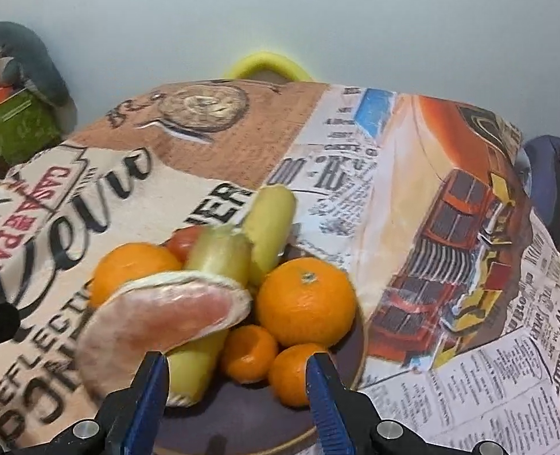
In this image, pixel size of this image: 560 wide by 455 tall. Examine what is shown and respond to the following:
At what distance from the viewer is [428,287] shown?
0.835 ft

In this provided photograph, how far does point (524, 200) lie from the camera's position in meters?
0.352

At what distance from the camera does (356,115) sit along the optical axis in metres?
0.465

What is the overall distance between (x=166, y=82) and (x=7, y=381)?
1.308m

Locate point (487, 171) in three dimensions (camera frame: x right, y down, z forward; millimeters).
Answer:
(248, -73, 368)

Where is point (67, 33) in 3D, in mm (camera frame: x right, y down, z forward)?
(-840, -861, 1138)

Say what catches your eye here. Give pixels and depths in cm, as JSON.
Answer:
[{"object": "peeled pomelo wedge", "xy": [159, 321], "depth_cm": 16.4}, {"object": "dark round plate", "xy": [245, 430], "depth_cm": 16.9}, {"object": "table", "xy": [504, 384], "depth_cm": 18.6}]

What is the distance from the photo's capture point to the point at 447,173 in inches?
13.95

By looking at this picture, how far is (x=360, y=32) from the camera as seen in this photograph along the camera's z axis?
41.99 inches

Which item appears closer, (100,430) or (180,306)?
(100,430)

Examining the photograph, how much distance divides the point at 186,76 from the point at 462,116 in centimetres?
109.3

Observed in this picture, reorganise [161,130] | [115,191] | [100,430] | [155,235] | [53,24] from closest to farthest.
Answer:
[100,430], [155,235], [115,191], [161,130], [53,24]

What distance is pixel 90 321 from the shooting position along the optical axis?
167mm

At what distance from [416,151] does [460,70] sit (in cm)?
96.7

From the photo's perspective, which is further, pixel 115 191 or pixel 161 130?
pixel 161 130

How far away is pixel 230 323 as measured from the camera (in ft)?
0.554

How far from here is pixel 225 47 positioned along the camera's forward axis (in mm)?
1168

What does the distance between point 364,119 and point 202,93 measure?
25.2 cm
